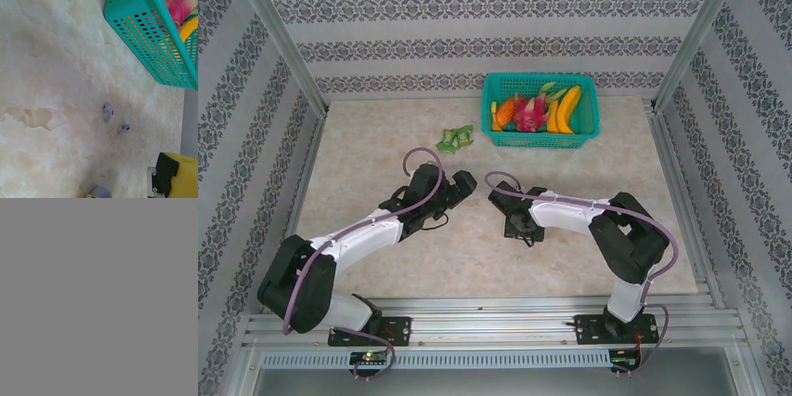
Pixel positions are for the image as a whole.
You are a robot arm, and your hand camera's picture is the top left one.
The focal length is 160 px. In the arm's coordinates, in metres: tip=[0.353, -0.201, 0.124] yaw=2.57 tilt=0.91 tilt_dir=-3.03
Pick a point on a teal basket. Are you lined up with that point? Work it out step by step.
Teal basket: pixel (152, 46)
Spot straight below the gripper: (3, 137)
Offset right in the image ≈ 0.240 m
Offset up in the image ≈ 0.152 m
Image right, in the arm's axes = (cos(yaw), sin(yaw)) = (cos(2.57), sin(2.57)) = (-0.841, 0.541)
Image up, in the arm's axes = (-sin(yaw), cos(yaw)) = (-0.541, -0.841)
Move = offset right × image right + offset up × image up = 0.240 × (-0.841, 0.541) + 0.152 × (-0.541, -0.841) = (-0.284, 0.002) m
Target = tip + move = (0.353, -0.201) + (-0.284, 0.002) = (0.069, -0.199) m
Distance to move = √((-0.284)² + 0.002²) = 0.284 m
Lined up (within 0.02 m)? 0.284 ≥ 0.02, so no
